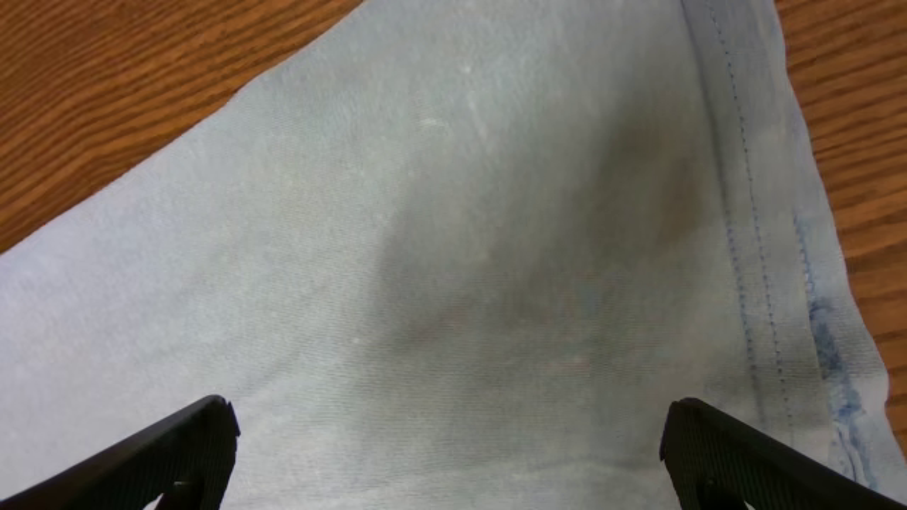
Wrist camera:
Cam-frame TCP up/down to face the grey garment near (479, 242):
Up.
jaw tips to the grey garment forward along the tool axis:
2.4 inches.
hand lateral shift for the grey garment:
0.4 inches right.
